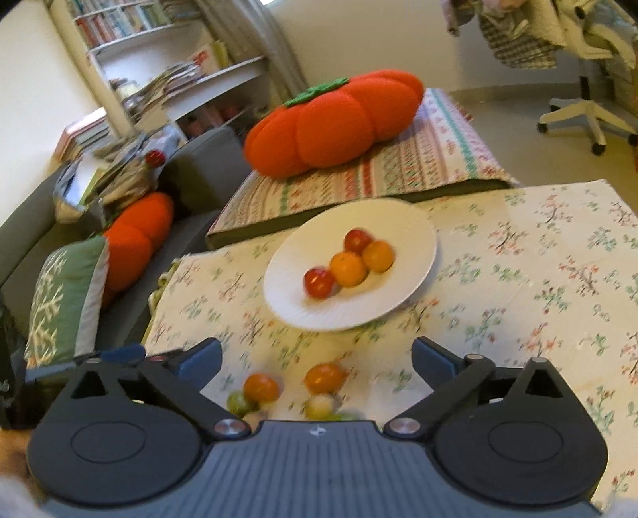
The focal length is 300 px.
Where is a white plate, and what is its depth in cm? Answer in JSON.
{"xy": [404, 225], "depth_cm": 34.9}
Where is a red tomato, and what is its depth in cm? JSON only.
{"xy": [318, 279], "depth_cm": 32.6}
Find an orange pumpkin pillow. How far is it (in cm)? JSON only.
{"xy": [333, 123], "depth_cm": 40.0}
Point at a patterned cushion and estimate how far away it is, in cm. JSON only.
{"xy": [439, 153], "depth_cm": 39.2}
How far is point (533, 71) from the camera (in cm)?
112.9
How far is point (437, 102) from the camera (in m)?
0.575
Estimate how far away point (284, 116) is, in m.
0.457
